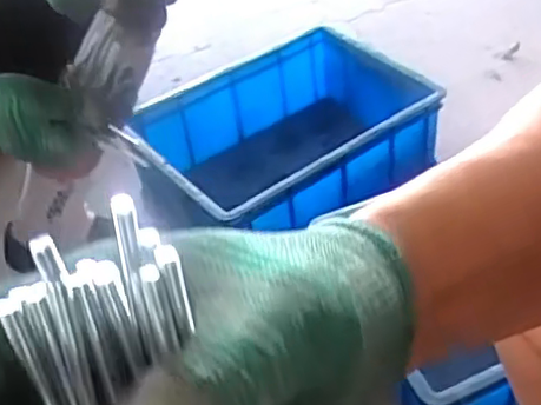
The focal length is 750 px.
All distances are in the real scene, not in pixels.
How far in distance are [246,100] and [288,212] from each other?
327 mm

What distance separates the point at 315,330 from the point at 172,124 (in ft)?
3.458

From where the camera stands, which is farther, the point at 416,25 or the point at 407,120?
the point at 416,25

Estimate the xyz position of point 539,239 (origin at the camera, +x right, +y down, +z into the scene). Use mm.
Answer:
(99, 14, 268)

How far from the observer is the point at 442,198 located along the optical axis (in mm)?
257

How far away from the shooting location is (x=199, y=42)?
5.810 ft

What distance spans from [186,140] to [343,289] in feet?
3.489

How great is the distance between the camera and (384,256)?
0.229 meters

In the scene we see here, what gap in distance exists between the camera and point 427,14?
63.08 inches

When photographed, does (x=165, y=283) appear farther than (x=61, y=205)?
No

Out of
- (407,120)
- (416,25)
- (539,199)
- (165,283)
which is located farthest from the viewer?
(416,25)

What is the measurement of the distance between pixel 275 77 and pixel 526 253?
3.373ft

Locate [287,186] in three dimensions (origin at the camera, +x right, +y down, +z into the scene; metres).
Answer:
(0.022, -0.021, 0.971)

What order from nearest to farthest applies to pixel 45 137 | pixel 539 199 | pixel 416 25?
1. pixel 539 199
2. pixel 45 137
3. pixel 416 25

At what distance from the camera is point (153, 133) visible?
1.179 metres

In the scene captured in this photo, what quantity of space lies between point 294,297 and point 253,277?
13 millimetres

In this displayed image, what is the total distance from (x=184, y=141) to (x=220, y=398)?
1100mm

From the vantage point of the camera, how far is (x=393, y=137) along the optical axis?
3.370 feet

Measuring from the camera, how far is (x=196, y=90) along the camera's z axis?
121.4 centimetres

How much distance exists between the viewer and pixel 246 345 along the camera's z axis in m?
0.162

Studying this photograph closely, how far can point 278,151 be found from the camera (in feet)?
4.370

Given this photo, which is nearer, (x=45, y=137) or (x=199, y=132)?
(x=45, y=137)

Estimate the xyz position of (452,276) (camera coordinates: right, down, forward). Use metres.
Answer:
(0.061, 0.025, 0.247)
